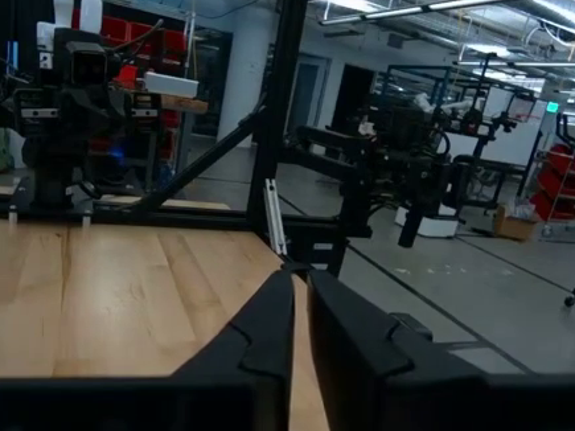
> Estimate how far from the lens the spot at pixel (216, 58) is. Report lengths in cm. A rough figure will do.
535
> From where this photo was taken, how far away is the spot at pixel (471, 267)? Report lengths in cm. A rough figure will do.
380
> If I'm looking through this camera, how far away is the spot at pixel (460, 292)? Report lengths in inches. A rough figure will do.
126
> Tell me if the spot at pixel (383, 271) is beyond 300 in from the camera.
No.
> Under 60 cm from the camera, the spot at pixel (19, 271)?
Yes.
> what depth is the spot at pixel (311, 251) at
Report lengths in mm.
887
